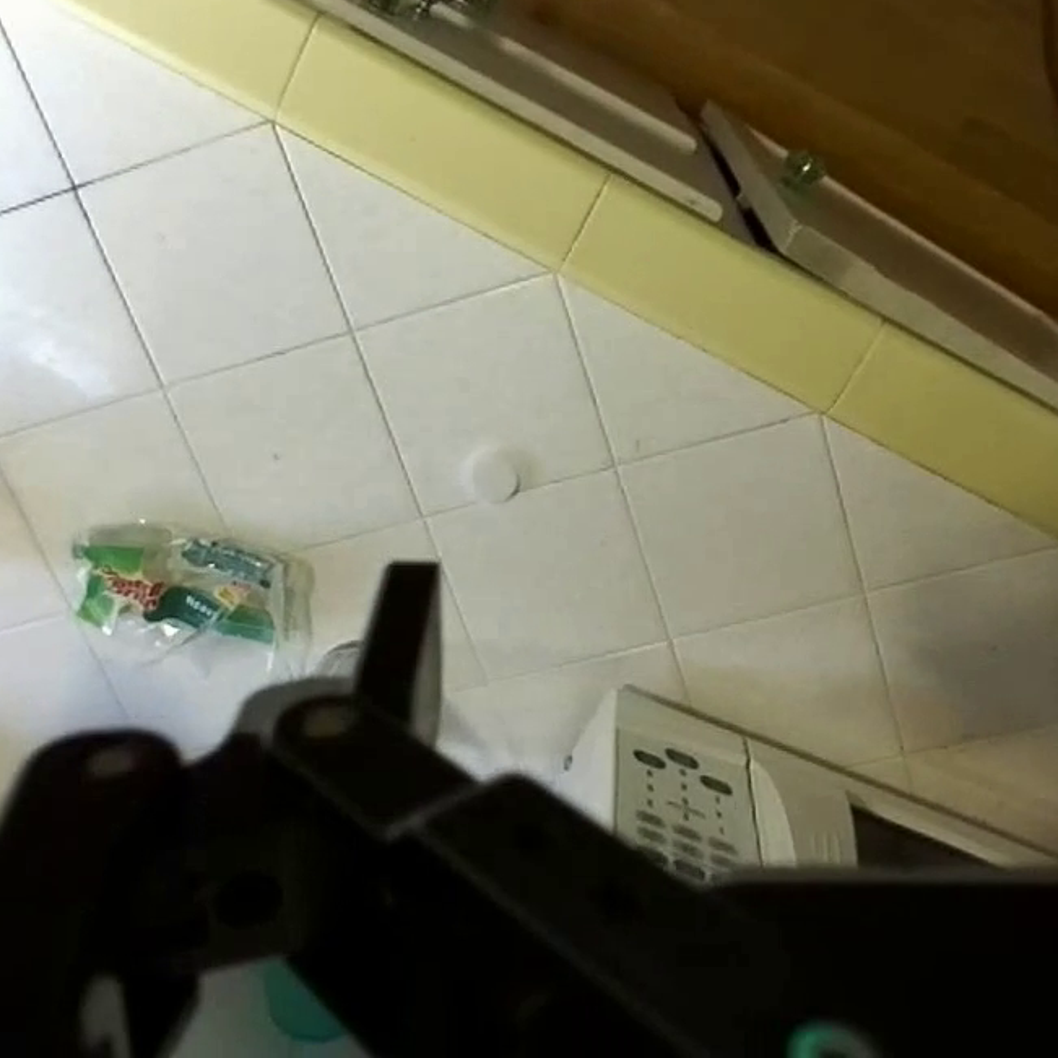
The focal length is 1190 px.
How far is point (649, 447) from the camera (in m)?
0.627
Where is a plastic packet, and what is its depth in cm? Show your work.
Position in the image: (176, 589)
Opposite edges: (77, 582), (305, 613)
Size in the image = sqrt((305 - 77)^2 + (613 - 582)^2) = 230 px
True size ≈ 12.6 cm
Depth = focal length * true size / size in the image = 1190 * 12.6 / 230 = 65.2 cm
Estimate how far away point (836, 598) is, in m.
0.657
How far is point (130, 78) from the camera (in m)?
0.571
